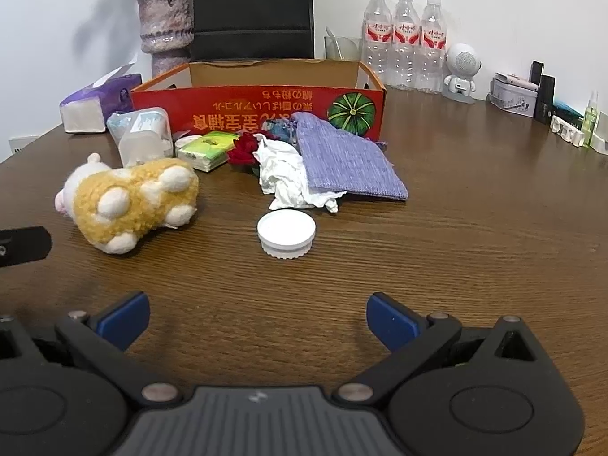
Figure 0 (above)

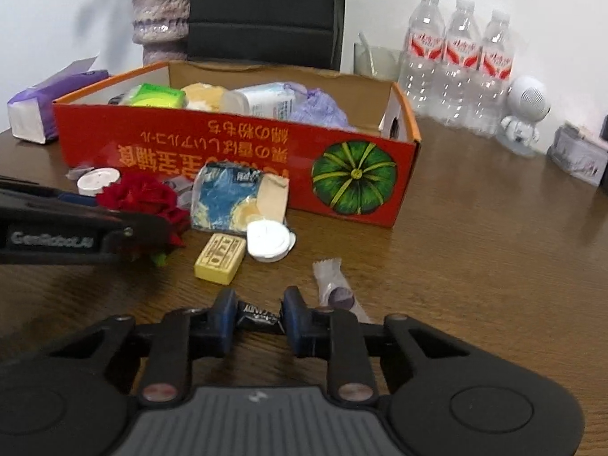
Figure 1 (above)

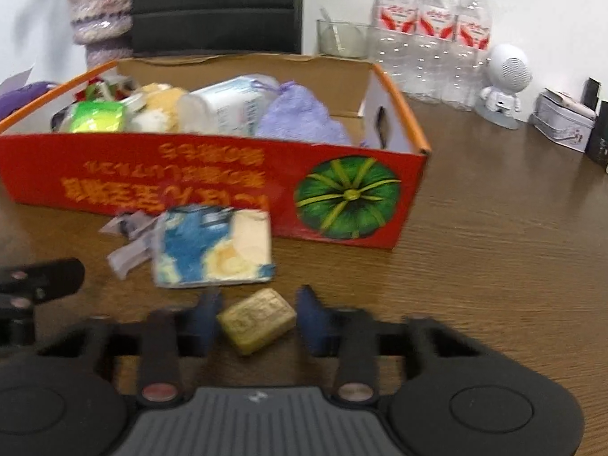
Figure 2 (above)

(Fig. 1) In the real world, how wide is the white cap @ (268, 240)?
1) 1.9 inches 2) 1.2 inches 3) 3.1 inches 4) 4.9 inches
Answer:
2
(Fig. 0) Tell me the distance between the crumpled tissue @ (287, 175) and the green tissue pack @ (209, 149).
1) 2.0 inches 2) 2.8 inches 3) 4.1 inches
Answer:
3
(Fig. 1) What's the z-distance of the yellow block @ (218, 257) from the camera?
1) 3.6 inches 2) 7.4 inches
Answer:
2
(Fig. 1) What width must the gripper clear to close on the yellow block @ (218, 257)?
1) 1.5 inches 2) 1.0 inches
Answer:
2
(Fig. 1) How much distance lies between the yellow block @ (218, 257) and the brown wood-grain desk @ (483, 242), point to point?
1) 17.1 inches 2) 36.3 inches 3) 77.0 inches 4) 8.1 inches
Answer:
4
